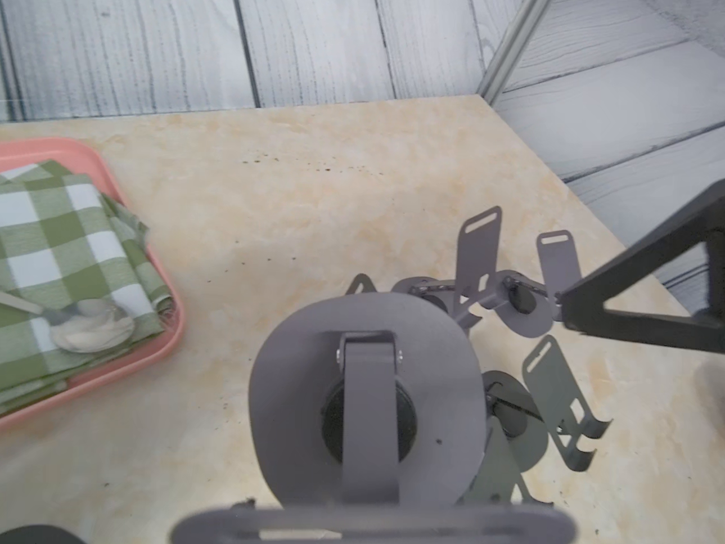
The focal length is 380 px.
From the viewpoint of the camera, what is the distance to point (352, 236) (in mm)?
396

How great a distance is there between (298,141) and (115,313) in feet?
0.93

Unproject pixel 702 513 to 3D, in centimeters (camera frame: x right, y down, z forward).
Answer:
(32.5, 21.5, 34.5)

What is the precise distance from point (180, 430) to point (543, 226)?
0.50m

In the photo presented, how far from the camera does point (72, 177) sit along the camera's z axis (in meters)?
0.30

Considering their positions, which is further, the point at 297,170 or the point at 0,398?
the point at 297,170

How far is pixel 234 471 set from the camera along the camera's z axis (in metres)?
0.23

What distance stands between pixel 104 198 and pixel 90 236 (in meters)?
0.04

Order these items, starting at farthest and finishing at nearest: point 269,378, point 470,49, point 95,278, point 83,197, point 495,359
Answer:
point 470,49
point 495,359
point 83,197
point 95,278
point 269,378

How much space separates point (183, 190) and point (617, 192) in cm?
61.1

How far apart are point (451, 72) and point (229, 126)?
40.9cm

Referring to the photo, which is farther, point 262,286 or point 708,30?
point 708,30

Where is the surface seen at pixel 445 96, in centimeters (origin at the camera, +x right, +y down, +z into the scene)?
(14.3, -27.8, 66.7)

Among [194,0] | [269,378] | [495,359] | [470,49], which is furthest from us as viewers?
[470,49]

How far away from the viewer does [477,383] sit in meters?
0.12

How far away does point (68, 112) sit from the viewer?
377 millimetres

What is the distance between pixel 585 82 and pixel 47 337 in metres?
0.72

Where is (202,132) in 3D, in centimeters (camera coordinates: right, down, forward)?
(-17.0, -13.7, 41.1)

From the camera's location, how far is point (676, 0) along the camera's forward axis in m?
0.53

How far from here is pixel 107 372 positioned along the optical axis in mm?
243

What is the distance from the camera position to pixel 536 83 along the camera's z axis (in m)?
0.65

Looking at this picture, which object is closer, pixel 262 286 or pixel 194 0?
pixel 262 286

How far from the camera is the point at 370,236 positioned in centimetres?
40.6
